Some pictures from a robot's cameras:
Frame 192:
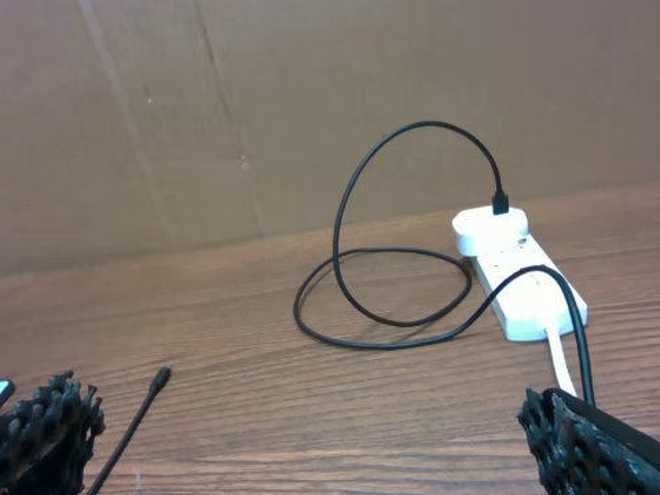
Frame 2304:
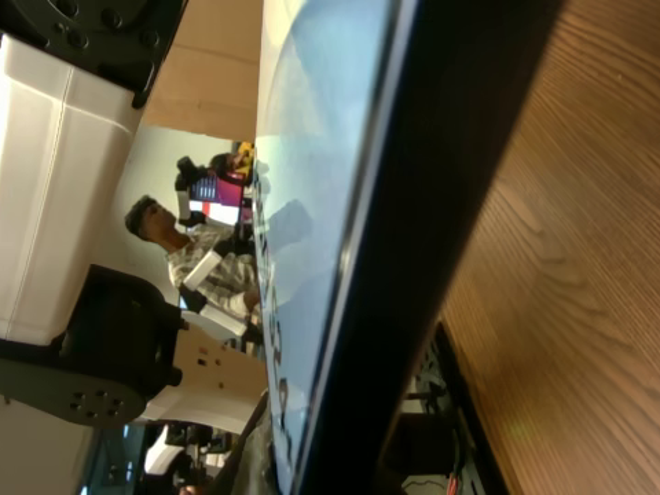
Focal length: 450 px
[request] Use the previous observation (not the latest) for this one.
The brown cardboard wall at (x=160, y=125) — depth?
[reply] roughly 59.8 centimetres
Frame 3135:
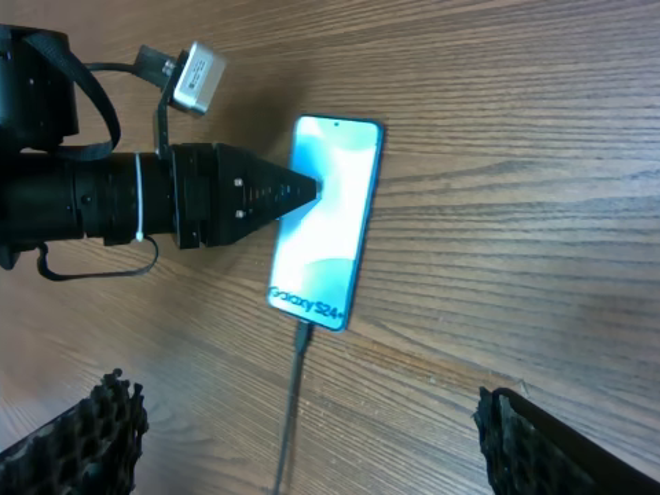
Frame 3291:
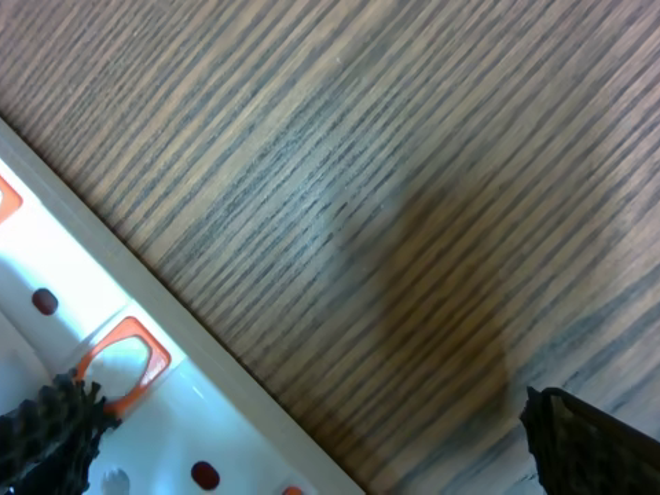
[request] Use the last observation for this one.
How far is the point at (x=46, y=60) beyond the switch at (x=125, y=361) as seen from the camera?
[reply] roughly 2.6 centimetres
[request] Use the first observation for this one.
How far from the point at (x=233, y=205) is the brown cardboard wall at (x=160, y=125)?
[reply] roughly 14.5 centimetres
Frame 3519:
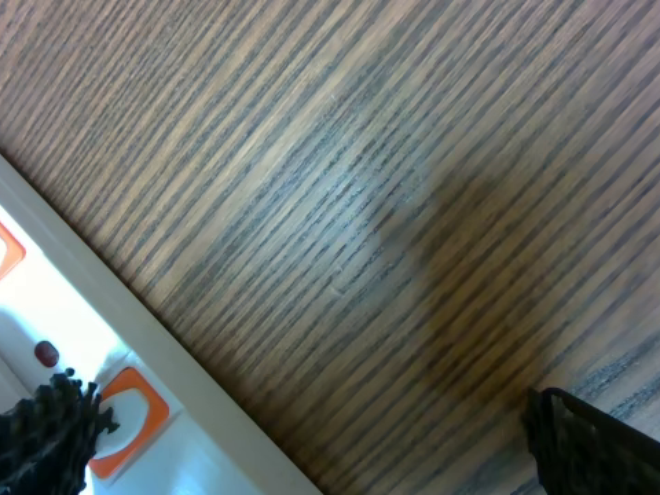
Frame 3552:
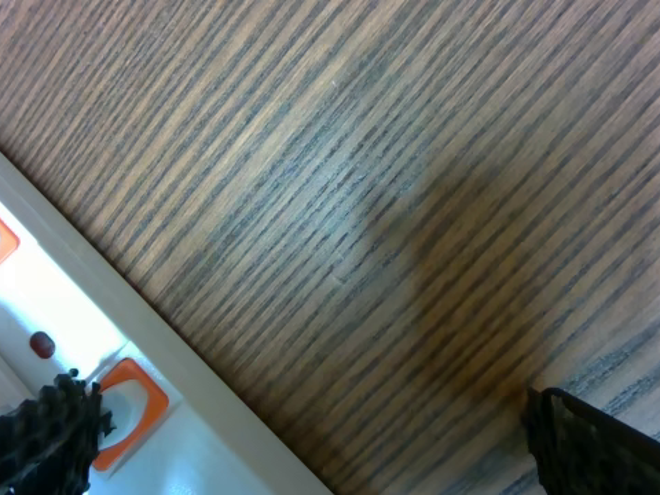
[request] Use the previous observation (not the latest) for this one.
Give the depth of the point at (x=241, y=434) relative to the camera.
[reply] roughly 10.9 centimetres
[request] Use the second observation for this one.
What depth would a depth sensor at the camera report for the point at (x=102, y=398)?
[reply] roughly 28.4 centimetres
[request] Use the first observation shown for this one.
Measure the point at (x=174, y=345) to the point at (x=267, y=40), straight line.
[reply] roughly 37.4 centimetres
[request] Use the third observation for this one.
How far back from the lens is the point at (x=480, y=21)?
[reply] roughly 28.2 centimetres
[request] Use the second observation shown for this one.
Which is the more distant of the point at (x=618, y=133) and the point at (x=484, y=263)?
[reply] the point at (x=484, y=263)
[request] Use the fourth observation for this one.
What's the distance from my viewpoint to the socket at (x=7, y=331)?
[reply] roughly 8.9 centimetres
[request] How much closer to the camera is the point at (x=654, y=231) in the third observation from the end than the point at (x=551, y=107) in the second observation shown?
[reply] 33.3 centimetres
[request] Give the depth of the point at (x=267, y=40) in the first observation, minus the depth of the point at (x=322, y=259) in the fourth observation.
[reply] 42.4 centimetres
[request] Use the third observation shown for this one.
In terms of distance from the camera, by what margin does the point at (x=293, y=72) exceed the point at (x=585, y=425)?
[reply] roughly 11.9 centimetres
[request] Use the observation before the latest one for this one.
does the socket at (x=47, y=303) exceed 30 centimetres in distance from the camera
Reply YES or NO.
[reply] NO
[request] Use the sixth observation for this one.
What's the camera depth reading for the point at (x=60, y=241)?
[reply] roughly 11.5 centimetres
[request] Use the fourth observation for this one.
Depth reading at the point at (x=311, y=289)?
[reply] roughly 11.9 centimetres
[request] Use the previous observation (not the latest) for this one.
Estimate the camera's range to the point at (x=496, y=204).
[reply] roughly 10.5 centimetres
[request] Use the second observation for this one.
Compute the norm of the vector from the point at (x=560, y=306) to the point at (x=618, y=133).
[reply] roughly 15.1 centimetres
